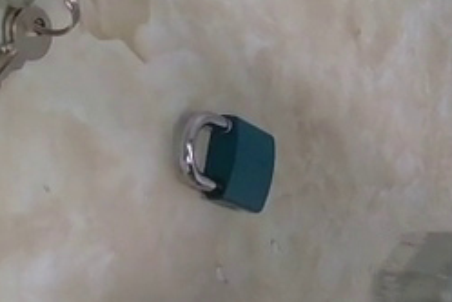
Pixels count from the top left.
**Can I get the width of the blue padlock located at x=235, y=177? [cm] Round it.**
4 centimetres.

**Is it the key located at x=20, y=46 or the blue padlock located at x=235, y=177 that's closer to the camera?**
The key.

